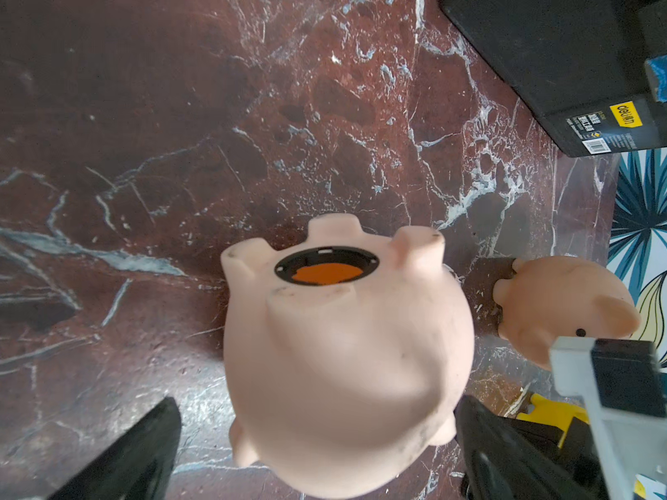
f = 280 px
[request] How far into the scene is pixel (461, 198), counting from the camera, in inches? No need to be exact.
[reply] Somewhere near 11 in.
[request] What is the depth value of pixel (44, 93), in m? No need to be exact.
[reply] Depth: 0.10 m.
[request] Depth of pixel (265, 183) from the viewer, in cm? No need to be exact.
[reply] Close to 16 cm.
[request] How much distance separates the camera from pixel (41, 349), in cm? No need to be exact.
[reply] Its depth is about 11 cm.
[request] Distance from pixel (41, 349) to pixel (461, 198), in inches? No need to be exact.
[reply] roughly 12 in
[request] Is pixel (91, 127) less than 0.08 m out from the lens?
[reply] No
